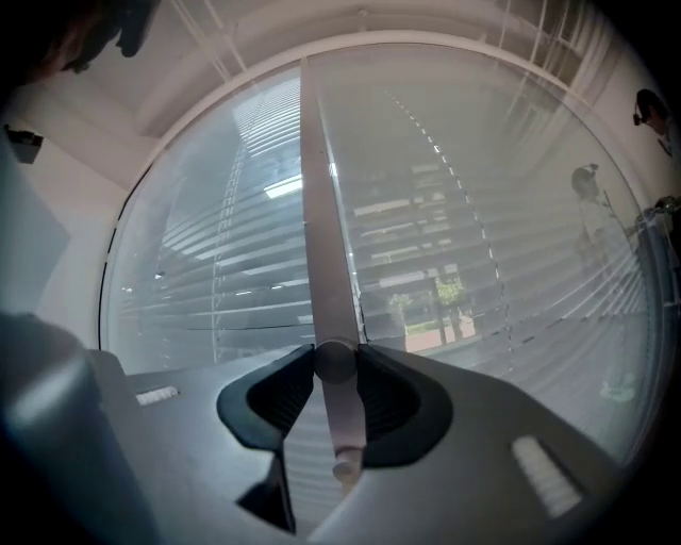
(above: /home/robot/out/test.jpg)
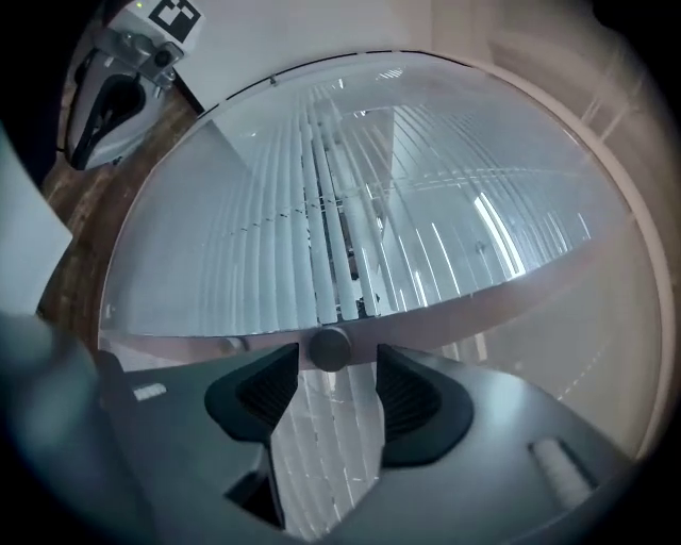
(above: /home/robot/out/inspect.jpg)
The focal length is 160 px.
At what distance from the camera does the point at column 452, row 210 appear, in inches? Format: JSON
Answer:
{"value_in": 6.1}
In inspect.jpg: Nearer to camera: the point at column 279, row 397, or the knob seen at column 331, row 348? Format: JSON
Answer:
{"value": "point at column 279, row 397"}
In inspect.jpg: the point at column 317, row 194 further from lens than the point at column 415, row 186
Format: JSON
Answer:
{"value": true}
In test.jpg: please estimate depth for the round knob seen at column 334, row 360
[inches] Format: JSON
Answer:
{"value_in": 3.9}
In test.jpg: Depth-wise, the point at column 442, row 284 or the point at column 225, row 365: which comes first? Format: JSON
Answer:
{"value": "point at column 442, row 284"}
